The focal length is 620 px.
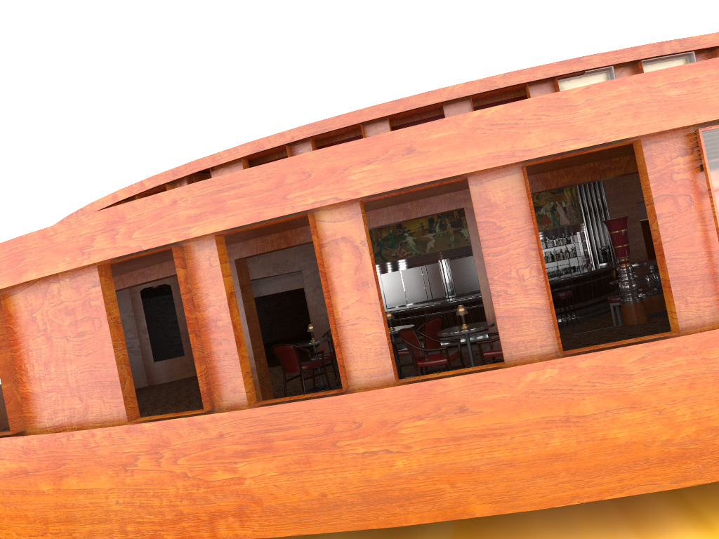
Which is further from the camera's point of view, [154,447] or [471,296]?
[471,296]

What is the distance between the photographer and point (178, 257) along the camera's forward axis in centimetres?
534

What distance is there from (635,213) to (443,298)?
5529 mm

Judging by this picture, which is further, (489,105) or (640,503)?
(489,105)

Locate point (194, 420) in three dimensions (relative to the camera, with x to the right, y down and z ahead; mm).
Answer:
(-1387, 1196, 5244)

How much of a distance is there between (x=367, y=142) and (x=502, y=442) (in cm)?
245

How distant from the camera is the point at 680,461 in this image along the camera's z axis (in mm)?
4445

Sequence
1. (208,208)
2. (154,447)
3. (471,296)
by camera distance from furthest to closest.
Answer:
(471,296) > (154,447) > (208,208)

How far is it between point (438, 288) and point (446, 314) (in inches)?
117

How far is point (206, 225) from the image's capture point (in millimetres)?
5088

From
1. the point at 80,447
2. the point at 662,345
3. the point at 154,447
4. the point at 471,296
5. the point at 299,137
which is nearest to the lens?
the point at 662,345

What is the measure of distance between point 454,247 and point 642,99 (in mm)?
12260

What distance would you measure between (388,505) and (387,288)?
481 inches

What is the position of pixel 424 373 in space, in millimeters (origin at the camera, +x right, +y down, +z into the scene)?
(918, 1341, 8796)

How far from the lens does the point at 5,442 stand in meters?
6.31

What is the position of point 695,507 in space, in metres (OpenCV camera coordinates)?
(2.74, 1.86, 5.07)

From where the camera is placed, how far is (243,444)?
5095 mm

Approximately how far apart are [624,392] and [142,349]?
12694 millimetres

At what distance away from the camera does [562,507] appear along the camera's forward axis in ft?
18.3

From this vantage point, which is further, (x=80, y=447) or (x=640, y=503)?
(x=80, y=447)

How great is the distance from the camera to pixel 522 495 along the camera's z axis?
180 inches

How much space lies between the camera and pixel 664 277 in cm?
458

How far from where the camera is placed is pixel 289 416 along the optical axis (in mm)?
4965
